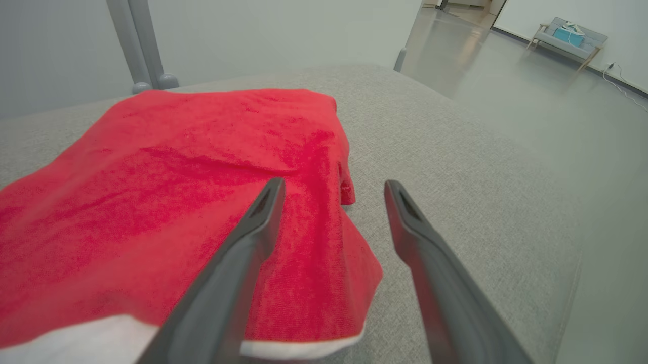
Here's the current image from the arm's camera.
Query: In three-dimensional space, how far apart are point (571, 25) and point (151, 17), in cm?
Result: 339.1 cm
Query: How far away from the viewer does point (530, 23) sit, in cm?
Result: 258.9 cm
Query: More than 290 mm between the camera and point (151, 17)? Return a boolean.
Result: True
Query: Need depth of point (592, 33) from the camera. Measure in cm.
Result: 211.8 cm
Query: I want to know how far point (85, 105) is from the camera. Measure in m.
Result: 0.244 m
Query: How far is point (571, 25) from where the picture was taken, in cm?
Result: 218.5 cm
